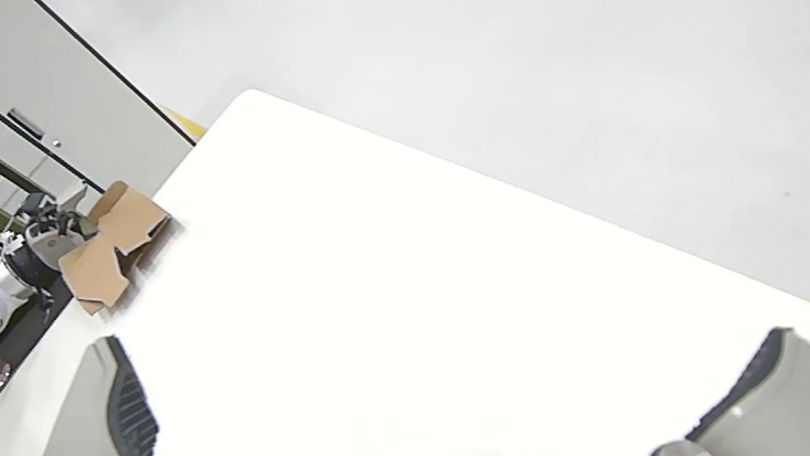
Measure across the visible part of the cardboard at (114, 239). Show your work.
True span ~ 15.2 cm
Edges: (78, 300), (142, 194)
Span in the image = sqrt((142 - 78)**2 + (300 - 194)**2) = 124 px
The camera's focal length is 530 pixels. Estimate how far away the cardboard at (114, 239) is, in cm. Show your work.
Depth = focal length * true span / span in the image = 530 * 15.2 / 124 = 65.0 cm
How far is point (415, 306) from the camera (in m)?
0.397
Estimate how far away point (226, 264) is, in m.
0.551
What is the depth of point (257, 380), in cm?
44.9
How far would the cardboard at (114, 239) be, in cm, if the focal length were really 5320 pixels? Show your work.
Depth = focal length * true span / span in the image = 5320 * 15.2 / 124 = 652.1 cm
